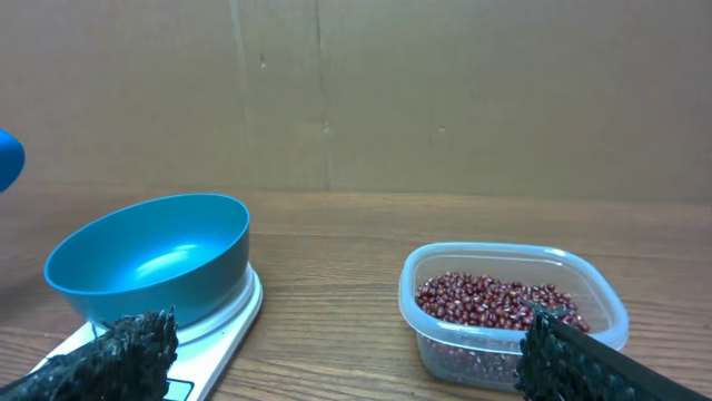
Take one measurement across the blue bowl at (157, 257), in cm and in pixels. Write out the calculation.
Real size ≈ 16.3 cm
Edges: (47, 260), (246, 260)
Size in pixels = 246 − 47 = 199 px
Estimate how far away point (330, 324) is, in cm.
35.7
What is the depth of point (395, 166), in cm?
62.2
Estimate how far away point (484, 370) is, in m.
0.265
